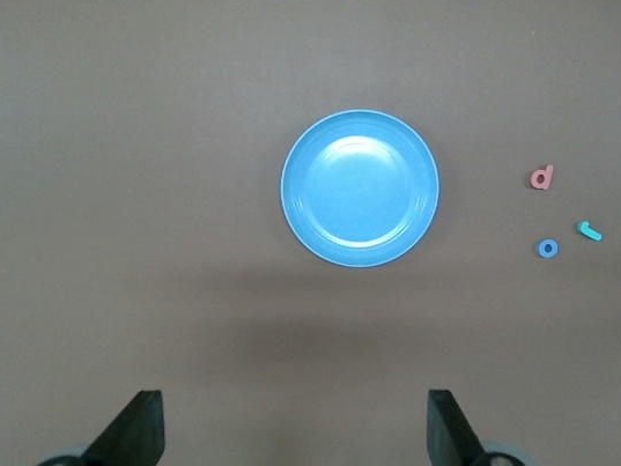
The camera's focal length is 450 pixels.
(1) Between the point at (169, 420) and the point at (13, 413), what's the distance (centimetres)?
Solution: 22.2cm
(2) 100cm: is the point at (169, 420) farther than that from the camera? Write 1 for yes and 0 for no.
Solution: 0
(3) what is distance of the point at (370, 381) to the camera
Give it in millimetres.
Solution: I'd say 620mm.
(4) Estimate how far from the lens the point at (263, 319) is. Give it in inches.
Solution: 24.1in, roughly.
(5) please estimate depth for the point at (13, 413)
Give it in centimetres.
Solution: It's roughly 64.6cm from the lens.
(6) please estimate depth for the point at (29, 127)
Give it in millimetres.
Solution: 588mm from the camera.
